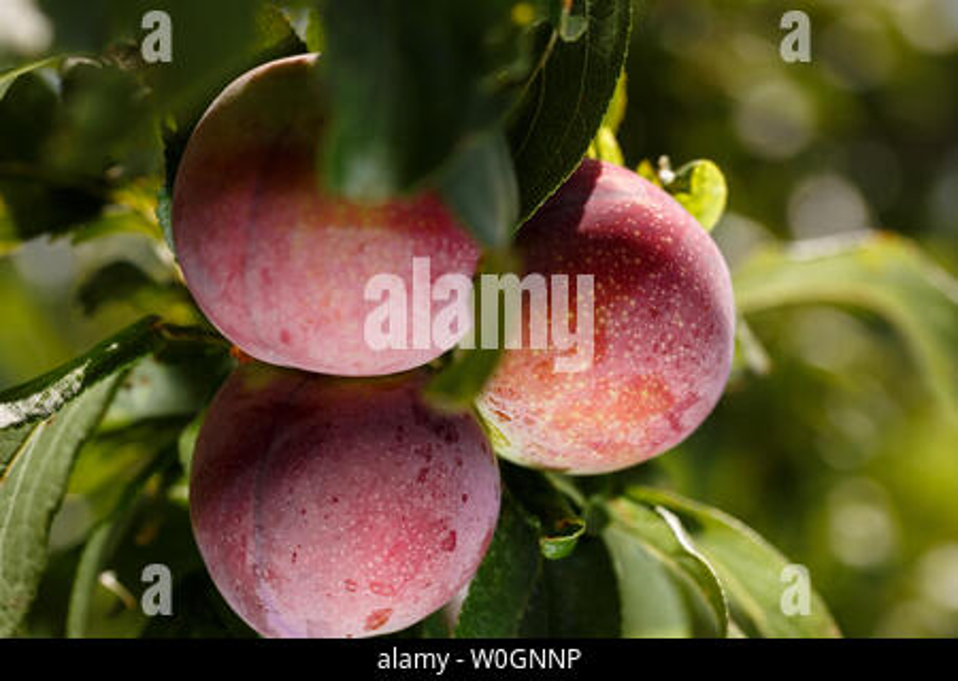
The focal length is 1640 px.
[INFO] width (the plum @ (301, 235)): 1.8 inches.
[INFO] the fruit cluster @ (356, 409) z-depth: 10.2 inches.
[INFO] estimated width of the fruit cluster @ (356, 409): 3.4 inches.
